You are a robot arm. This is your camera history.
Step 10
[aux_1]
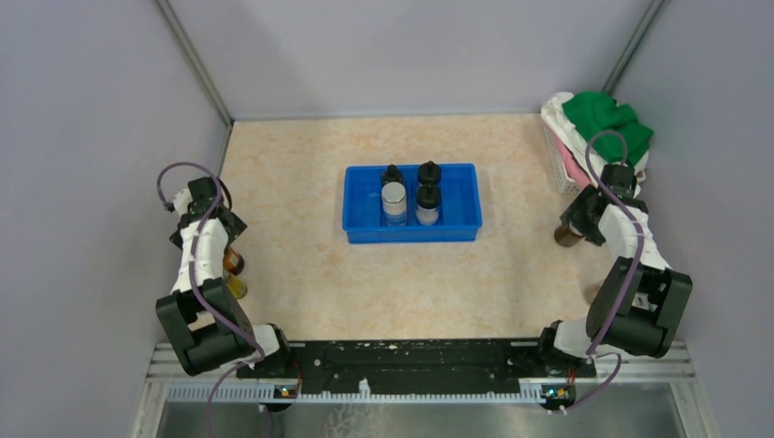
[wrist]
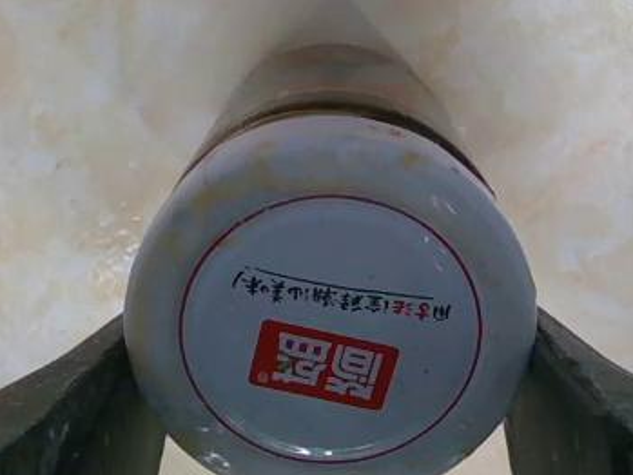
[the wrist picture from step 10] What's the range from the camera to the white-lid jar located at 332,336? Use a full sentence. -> In camera coordinates, the white-lid jar located at 332,336 has a depth of 114mm.
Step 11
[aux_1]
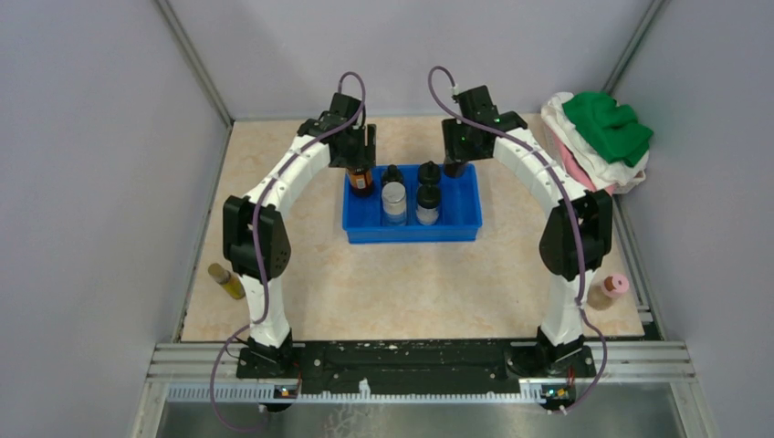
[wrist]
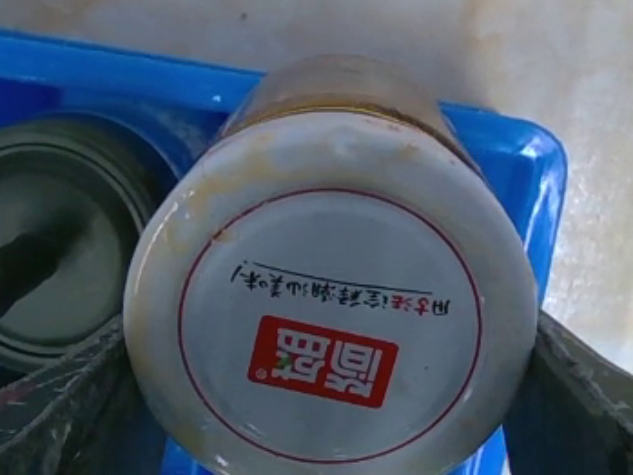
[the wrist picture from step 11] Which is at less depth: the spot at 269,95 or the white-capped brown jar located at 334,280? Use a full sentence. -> Out of the spot at 269,95 and the white-capped brown jar located at 334,280, closest to the camera is the white-capped brown jar located at 334,280.
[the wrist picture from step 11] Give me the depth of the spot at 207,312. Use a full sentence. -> By my estimate, the spot at 207,312 is 116mm from the camera.
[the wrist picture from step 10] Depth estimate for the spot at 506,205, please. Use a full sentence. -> Seen from the camera, the spot at 506,205 lies at a depth of 205mm.
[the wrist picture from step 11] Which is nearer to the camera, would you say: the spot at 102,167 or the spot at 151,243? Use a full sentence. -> Between the spot at 102,167 and the spot at 151,243, the lens is nearest to the spot at 151,243.
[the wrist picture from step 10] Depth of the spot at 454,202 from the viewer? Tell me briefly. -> The spot at 454,202 is at a depth of 108mm.
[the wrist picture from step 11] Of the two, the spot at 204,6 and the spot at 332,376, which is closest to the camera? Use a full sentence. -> Looking at the spot at 204,6 and the spot at 332,376, the camera sits closer to the spot at 332,376.
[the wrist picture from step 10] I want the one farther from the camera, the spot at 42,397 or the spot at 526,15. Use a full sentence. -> Between the spot at 42,397 and the spot at 526,15, the greater distance from the camera belongs to the spot at 526,15.
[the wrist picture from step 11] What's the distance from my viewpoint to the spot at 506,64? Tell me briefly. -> The depth of the spot at 506,64 is 277mm.
